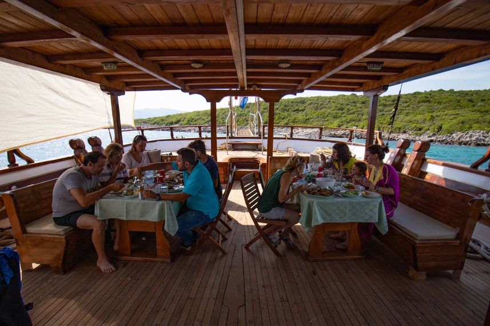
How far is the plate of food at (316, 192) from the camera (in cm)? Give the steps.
Opposite edges: (304, 189), (334, 193)
True size: about 33.8 cm
Size in the image = sqrt((334 - 304)^2 + (193 - 189)^2) = 30 px
Focal length: about 220 px
Distance = focal length * true size / size in the image = 220 * 33.8 / 30 = 247.9 cm
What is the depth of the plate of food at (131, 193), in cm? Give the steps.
Opposite edges: (122, 193), (137, 193)
True size: about 16.1 cm
Size in the image = 137 - 122 = 15 px
Distance = focal length * true size / size in the image = 220 * 16.1 / 15 = 236.1 cm
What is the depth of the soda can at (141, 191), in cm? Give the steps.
Opposite edges: (140, 184), (141, 199)
True size: about 16.0 cm
Size in the image = sqrt((141 - 140)^2 + (199 - 184)^2) = 15 px
Distance = focal length * true size / size in the image = 220 * 16.0 / 15 = 234.7 cm
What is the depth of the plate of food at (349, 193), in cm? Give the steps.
Opposite edges: (339, 193), (359, 192)
True size: about 21.8 cm
Size in the image = sqrt((359 - 339)^2 + (193 - 192)^2) = 20 px
Distance = focal length * true size / size in the image = 220 * 21.8 / 20 = 239.8 cm
